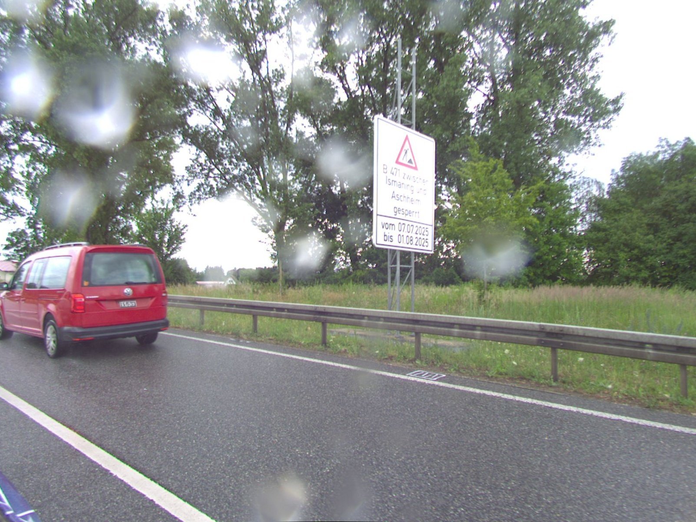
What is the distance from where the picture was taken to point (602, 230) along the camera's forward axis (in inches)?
1184

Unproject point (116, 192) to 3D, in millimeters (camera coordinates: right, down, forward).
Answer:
(-29440, -8487, 54195)

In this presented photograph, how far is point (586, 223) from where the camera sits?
1420 inches

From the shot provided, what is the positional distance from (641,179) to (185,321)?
34.8 m

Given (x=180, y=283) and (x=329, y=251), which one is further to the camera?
(x=329, y=251)

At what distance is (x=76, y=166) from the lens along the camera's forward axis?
36.1 meters

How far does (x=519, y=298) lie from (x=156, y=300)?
11.4 metres

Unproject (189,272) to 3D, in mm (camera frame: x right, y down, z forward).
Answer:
(-2342, 163, 6309)

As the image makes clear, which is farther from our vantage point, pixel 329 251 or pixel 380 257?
pixel 329 251

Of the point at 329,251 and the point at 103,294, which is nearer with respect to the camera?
the point at 103,294

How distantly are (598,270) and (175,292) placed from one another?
3138 cm

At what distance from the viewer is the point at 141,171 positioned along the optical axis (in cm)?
4955

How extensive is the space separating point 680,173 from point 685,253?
966 centimetres

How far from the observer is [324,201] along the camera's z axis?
44.6 m

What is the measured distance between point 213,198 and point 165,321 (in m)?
38.9

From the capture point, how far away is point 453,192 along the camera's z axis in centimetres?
1471

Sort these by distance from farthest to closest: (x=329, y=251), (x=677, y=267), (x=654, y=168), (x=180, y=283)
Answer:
1. (x=329, y=251)
2. (x=654, y=168)
3. (x=677, y=267)
4. (x=180, y=283)

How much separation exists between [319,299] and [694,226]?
23.1m

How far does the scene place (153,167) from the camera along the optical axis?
156ft

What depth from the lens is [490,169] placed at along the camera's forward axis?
15299 millimetres

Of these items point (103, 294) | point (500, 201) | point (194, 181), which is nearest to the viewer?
point (103, 294)

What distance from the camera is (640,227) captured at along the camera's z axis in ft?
93.6

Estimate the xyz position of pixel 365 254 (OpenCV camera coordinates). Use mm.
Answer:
(1369, -517, 35992)
